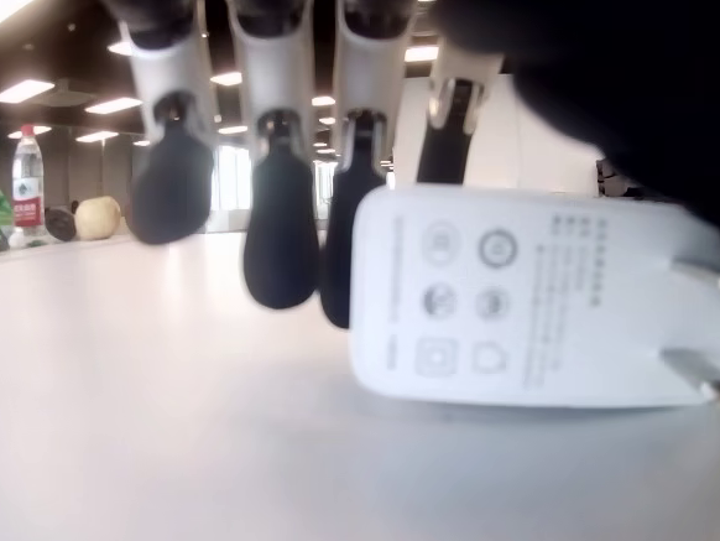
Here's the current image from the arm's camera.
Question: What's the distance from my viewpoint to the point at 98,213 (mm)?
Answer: It's roughly 698 mm from the lens.

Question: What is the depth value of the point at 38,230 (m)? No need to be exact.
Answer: The depth is 0.75 m.

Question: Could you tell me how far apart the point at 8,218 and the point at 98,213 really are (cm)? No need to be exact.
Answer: Roughly 16 cm in a straight line.

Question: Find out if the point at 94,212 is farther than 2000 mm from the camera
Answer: Nope

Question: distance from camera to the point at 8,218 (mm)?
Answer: Approximately 645 mm.

